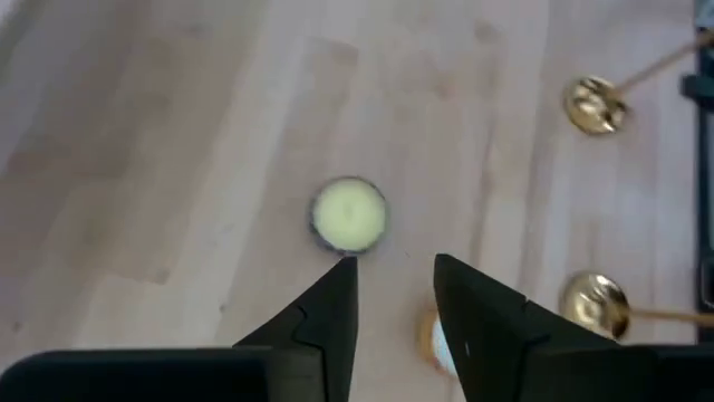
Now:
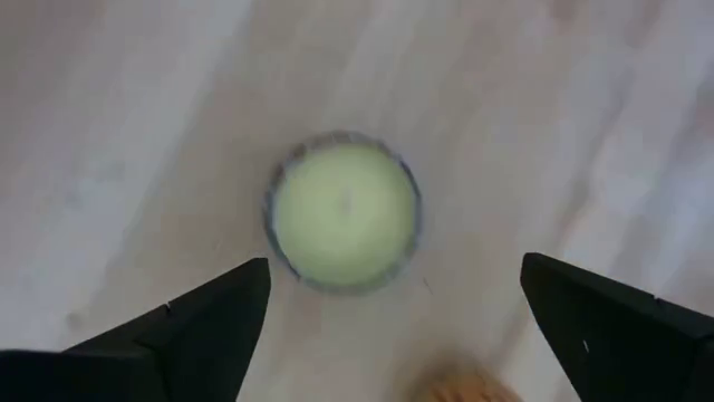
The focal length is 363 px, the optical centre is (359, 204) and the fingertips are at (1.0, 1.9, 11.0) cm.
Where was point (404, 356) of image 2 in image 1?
[403, 294]
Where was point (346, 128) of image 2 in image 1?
[341, 174]
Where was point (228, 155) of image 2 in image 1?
[284, 201]
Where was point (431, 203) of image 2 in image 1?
[394, 203]
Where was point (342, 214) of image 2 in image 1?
[349, 214]
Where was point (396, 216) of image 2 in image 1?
[374, 209]
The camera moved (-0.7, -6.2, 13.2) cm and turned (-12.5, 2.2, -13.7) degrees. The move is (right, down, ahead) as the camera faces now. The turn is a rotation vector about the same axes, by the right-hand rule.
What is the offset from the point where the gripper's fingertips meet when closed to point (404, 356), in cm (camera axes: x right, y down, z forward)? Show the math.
Match in image 1: (403, 294)
Lens distortion: small
Corrected for the turn = (403, 294) rotated by (12.5, -2.2, 13.7) degrees = (375, 219)
Disparity in y = 219 − 356 = -137 px
Pixels from centre = 219 − 204 = 15 px
Depth = (focal length × move down − pixels from centre × move ahead) ÷ disparity = (363 × (-6.2) − 15 × 13.2) ÷ (-137) = (-2250.6 − 198) ÷ (-137) = -2448.6 ÷ (-137) = 17.9 cm
Right of the camera = (x − centre x) × depth ÷ focal length = (404 − 359) × 17.9 ÷ 363 = 2.2 cm
Down from the camera = (y − centre y) × depth ÷ focal length = (356 − 204) × 17.9 ÷ 363 = 7.5 cm
From the fingertips = (right, down, depth) − fingertips = (2.2, 7.5, 17.9) − (1.0, 1.9, 11.0) = (1.2, 5.6, 6.9) cm
Between the fingers? no
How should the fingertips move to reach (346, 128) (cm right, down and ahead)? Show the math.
Match in image 1: (341, 174)
Lens distortion: small
Corrected for the turn = (341, 174) rotated by (12.5, -2.2, 13.7) degrees = (344, 87)
Disparity in y = 87 − 128 = -41 px
Pixels from centre = 87 − 204 = -117 px
Depth = (focal length × move down − pixels from centre × move ahead) ÷ disparity = (363 × (-6.2) − (-117) × 13.2) ÷ (-41) = (-2250.6 − (-1544.4)) ÷ (-41) = -706.2 ÷ (-41) = 17.2 cm
Right of the camera = (x − centre x) × depth ÷ focal length = (346 − 359) × 17.2 ÷ 363 = -0.6 cm
Down from the camera = (y − centre y) × depth ÷ focal length = (128 − 204) × 17.2 ÷ 363 = -3.6 cm
From the fingertips = (right, down, depth) − fingertips = (-0.6, -3.6, 17.2) − (1.0, 1.9, 11.0) = (-1.6, -5.5, 6.2) cm
Between the fingers? no
